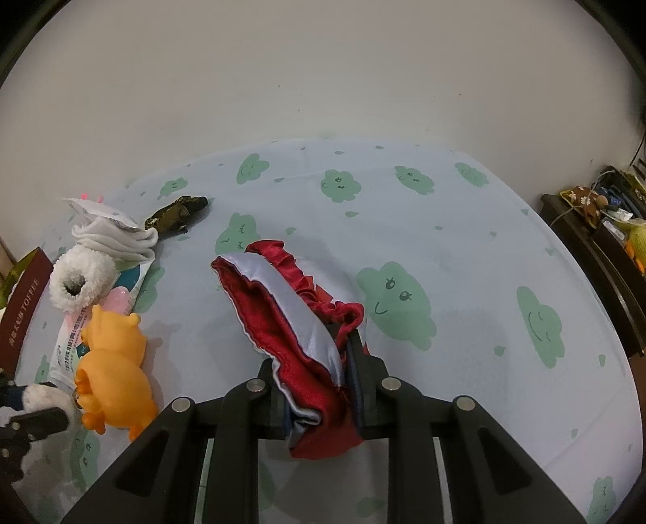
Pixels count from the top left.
depth to the point at 252,248 = 13.8 cm
the point at 420,94 vs the point at 286,290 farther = The point at 420,94
closest between the point at 474,252 and the point at 333,479 = The point at 333,479
the point at 314,100 depth (from camera) = 31.1 cm
estimated depth of the point at 190,192 = 28.8 cm
Distance (the point at 252,248, the point at 314,100) = 30.3 cm
